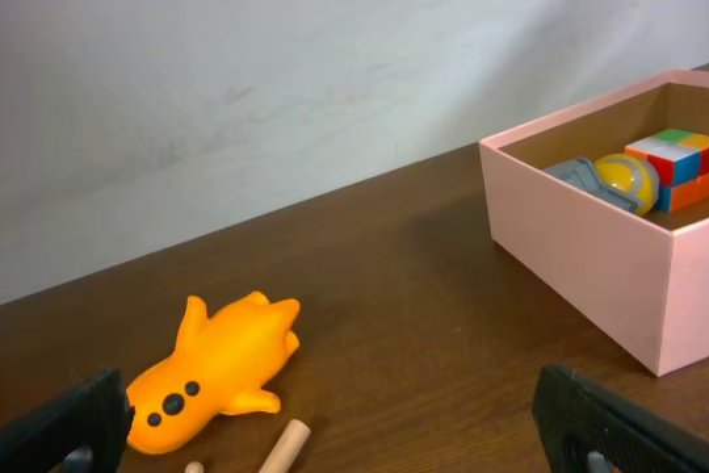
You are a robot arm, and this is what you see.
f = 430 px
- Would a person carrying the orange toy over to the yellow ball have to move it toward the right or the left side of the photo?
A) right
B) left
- A
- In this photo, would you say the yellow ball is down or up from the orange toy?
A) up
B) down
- A
